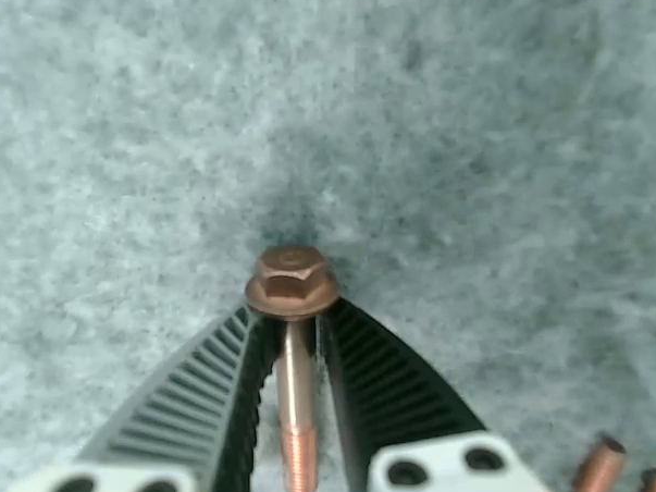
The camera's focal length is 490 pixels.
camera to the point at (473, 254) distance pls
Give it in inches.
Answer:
Estimated at 4.7 inches.
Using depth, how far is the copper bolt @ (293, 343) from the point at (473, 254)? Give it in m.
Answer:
0.048 meters
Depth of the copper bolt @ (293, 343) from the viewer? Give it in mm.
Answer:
I'd say 113 millimeters.
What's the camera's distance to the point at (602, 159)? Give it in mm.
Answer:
109 millimeters.
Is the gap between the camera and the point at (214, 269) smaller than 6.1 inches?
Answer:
Yes
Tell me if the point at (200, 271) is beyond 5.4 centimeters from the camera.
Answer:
Yes
